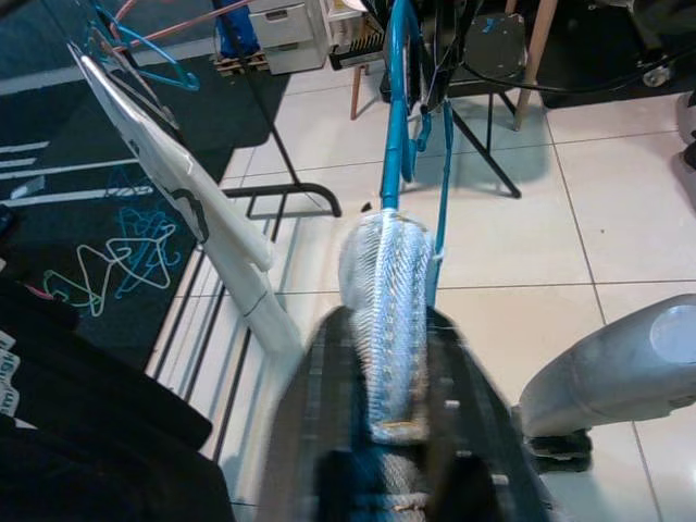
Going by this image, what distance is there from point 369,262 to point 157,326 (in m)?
1.369

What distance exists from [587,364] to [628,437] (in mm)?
593

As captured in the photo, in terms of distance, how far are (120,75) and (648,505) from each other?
1.181 m

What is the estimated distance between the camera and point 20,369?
1.708 ft

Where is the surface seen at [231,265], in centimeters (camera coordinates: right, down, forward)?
(-23.0, 1.8, 83.2)

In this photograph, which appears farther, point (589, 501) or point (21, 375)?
point (589, 501)

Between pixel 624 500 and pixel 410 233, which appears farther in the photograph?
pixel 624 500

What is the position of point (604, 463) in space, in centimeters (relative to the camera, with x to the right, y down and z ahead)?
(49.3, 40.9, 86.0)

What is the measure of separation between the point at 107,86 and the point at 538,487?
736 millimetres

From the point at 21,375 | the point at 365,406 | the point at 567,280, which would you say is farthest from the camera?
the point at 567,280

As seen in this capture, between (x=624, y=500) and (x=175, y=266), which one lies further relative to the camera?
(x=175, y=266)

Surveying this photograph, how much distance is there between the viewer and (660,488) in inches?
31.98

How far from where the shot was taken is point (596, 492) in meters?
0.835

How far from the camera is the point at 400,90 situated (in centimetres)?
12.5

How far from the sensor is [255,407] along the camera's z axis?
1.060m

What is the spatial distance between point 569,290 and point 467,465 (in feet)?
3.834

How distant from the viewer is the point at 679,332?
1.220 ft

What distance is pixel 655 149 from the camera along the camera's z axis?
1.348 metres

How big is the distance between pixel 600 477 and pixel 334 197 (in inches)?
39.17

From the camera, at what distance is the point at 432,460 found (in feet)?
0.226

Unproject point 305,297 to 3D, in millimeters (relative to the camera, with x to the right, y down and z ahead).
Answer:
(-136, 117, 1254)

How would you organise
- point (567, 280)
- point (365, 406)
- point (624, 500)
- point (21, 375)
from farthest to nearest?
1. point (567, 280)
2. point (624, 500)
3. point (21, 375)
4. point (365, 406)

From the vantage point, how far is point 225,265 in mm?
831
